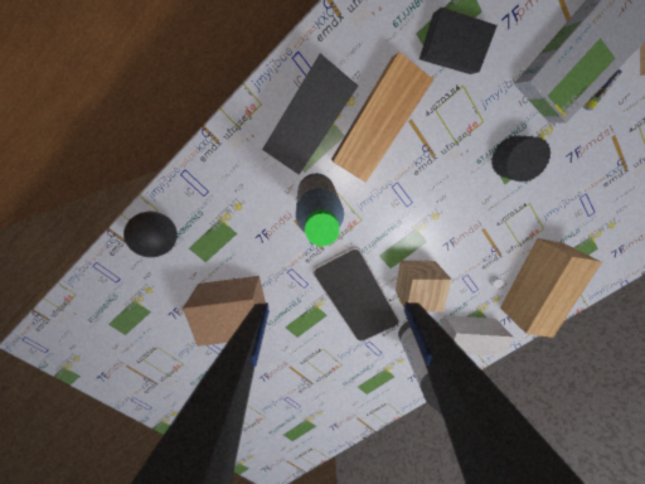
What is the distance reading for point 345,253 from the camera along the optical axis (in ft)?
1.307

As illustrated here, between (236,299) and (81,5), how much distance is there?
0.367m

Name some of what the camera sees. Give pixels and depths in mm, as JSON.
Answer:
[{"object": "block", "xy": [310, 115], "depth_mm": 294}, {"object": "box", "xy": [221, 308], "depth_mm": 362}, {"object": "bottle", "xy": [319, 203], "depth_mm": 260}, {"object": "ball", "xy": [150, 233], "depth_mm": 324}, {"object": "phone", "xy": [355, 294], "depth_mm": 427}]

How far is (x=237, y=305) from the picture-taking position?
361 mm

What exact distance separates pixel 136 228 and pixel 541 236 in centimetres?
53.4

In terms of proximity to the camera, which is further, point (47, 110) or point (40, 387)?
point (40, 387)

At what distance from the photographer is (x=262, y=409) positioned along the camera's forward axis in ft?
1.730

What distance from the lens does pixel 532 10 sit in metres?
0.303

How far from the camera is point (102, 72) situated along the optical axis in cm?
42.5

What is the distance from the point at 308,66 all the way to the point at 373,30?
0.253 feet

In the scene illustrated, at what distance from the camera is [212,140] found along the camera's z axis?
1.105 ft

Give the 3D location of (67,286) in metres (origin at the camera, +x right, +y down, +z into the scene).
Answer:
(-0.359, 0.063, 0.403)

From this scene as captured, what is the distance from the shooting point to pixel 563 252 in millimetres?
373

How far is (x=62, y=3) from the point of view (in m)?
0.292

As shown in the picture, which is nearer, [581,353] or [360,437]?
[360,437]

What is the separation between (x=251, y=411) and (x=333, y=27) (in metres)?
0.602

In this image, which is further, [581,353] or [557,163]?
[581,353]

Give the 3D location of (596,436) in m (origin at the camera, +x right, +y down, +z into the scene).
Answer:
(0.525, 0.373, 0.547)
